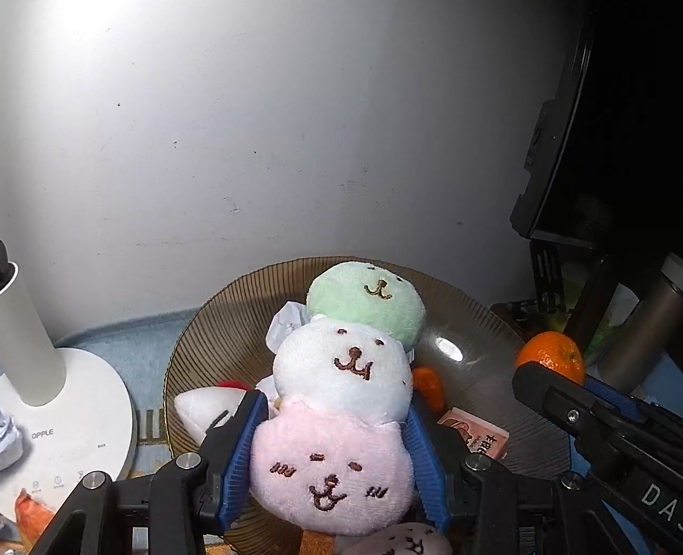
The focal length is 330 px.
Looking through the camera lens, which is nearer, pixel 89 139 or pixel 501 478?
pixel 501 478

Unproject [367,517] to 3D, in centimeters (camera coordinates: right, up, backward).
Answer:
(0.7, -6.3, -7.1)

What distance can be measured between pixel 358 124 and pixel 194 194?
0.131m

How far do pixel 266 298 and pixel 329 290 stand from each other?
14.3 centimetres

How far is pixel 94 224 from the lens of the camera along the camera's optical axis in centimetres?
19.4

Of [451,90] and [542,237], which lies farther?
[451,90]

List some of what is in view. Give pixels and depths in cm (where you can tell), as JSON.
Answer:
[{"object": "white desk lamp", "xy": [64, 422], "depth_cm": 15.7}, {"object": "brown ribbed bowl", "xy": [227, 330], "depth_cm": 22.9}, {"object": "metal flask", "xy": [655, 324]}, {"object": "pink box", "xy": [479, 435], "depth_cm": 20.6}]

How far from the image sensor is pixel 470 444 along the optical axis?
0.200 metres

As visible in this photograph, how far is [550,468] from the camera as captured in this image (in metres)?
0.160

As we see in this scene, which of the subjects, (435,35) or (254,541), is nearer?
(254,541)

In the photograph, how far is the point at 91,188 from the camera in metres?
0.180

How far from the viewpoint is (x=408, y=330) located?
0.130 metres

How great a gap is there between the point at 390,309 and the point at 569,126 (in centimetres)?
17.7

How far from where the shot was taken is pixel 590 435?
0.269 ft

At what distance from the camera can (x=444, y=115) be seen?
9.88 inches

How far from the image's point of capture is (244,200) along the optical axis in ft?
0.776

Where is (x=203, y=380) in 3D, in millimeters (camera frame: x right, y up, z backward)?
(-88, -64, -190)

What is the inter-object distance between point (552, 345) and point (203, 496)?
148 mm
